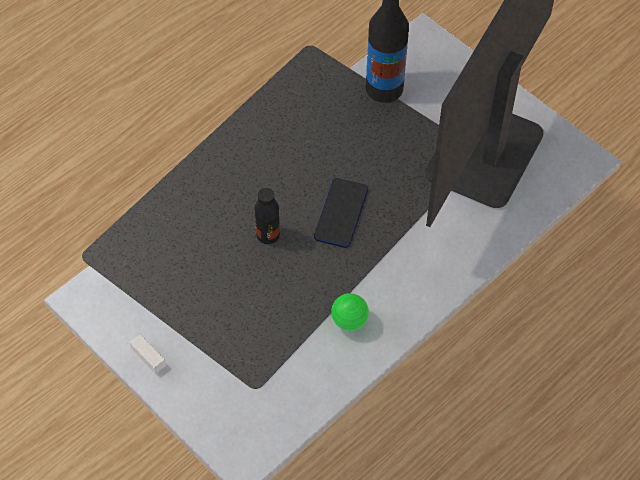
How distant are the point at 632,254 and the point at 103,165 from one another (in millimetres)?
1339

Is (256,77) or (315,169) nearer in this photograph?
(315,169)

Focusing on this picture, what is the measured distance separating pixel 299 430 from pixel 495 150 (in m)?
0.66

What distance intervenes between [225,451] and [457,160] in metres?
0.64

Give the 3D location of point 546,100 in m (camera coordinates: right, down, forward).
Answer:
(0.595, -0.367, 3.592)

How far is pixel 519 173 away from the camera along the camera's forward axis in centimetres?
261.0

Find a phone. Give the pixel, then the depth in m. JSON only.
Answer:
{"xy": [341, 213], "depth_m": 2.561}

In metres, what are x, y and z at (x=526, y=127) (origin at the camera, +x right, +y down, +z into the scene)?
(0.403, -0.220, 2.669)

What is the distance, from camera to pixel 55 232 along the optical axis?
3.36 metres

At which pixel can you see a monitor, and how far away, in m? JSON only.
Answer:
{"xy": [491, 106], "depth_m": 2.481}

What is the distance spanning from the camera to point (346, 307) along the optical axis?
7.842 ft

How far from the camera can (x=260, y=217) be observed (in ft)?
8.08

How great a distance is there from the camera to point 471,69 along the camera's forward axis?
7.152 ft

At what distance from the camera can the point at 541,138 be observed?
265.7cm

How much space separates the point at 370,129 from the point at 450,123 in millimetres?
490

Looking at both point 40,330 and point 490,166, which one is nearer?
point 490,166

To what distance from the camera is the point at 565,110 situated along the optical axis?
3.57 metres

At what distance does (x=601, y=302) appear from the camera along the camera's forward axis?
3.26 meters

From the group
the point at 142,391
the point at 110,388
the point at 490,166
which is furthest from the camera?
the point at 110,388
